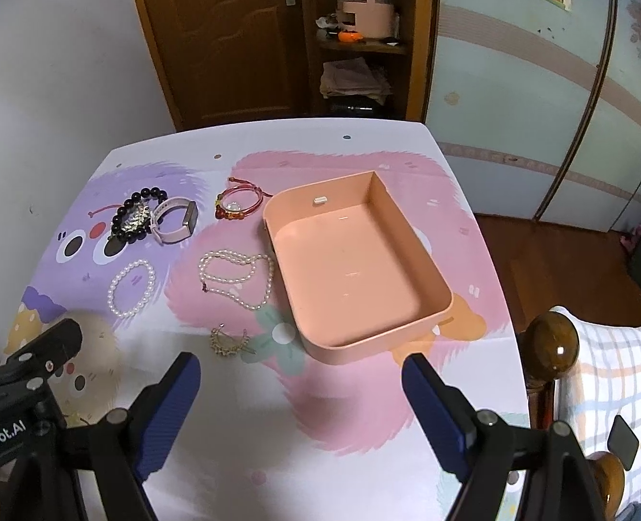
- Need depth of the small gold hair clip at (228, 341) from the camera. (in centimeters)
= 25.4
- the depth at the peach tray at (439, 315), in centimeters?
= 21.6
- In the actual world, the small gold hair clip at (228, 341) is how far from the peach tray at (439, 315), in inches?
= 7.3
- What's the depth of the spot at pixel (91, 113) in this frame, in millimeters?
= 841
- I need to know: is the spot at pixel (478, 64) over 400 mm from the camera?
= yes
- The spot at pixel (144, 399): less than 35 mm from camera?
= no
